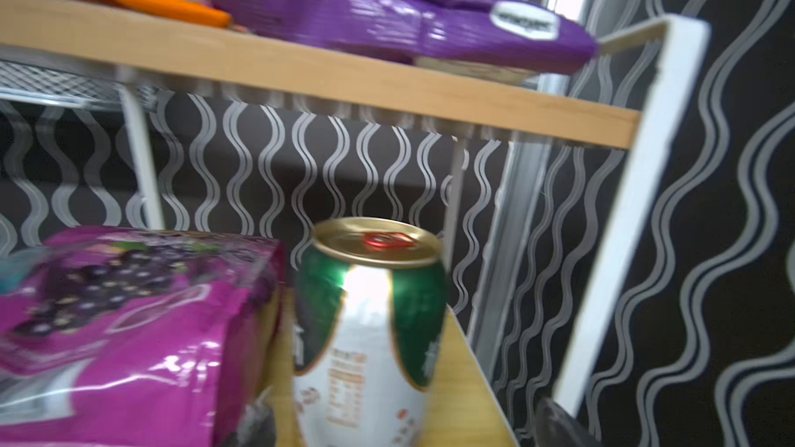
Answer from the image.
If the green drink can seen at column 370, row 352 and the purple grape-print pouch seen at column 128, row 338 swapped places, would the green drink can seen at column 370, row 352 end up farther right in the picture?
no
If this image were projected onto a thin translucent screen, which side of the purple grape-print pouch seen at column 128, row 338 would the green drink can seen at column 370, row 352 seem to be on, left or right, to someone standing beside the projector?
right
